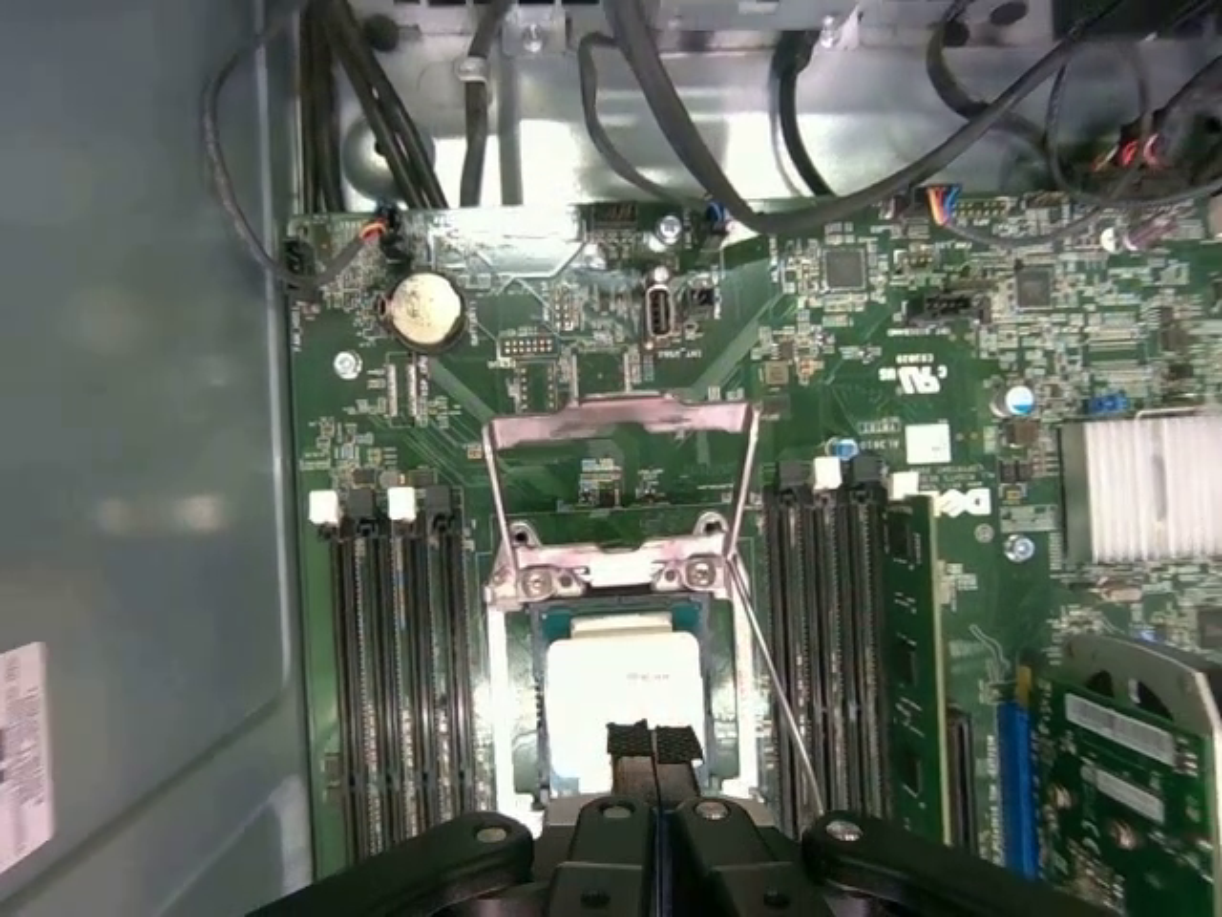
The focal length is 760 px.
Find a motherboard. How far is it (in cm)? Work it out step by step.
Pixel: (902, 367)
Edge pixels: (300, 556), (1207, 556)
Apparent span = 1207 - 300 = 907 px
Physical span ≈ 27.2 cm
Distance = focal length · physical span / apparent span = 760 · 27.2 / 907 = 22.8 cm
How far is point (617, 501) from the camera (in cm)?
22.1
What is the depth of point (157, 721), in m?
0.146
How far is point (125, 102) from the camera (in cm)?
14.7
